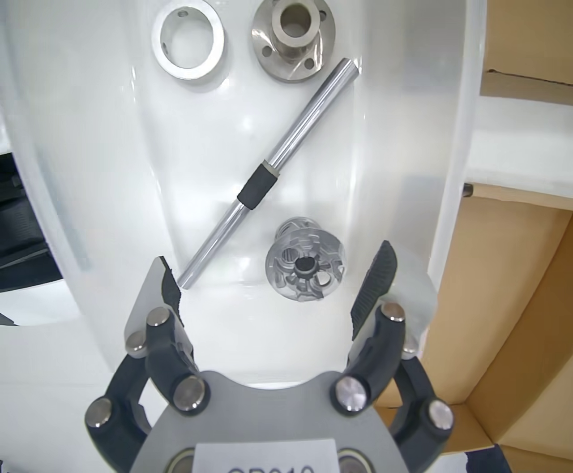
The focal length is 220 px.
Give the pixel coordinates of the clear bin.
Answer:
(451, 156)

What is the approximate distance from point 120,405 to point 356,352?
0.257ft

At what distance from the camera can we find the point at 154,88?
161mm

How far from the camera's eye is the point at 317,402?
0.057 m

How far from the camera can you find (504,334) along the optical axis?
0.253m

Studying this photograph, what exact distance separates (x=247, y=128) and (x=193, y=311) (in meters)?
0.195

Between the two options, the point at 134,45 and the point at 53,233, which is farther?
the point at 53,233

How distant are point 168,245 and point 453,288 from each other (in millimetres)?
303

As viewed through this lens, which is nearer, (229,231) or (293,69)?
(293,69)

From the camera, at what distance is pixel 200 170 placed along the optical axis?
18.4 centimetres

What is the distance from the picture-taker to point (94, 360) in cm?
26.2

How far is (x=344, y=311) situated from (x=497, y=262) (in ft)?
0.566

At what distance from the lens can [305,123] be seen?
6.68 inches

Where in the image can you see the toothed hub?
(304, 270)

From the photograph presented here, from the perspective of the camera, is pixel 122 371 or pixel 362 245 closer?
pixel 122 371

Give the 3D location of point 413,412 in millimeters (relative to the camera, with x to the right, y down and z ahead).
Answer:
(43, 56, 65)

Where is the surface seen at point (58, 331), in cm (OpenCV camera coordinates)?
(-26.9, 11.6, 25.0)

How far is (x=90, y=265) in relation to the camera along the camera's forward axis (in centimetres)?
21.4

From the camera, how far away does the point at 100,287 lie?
223 mm
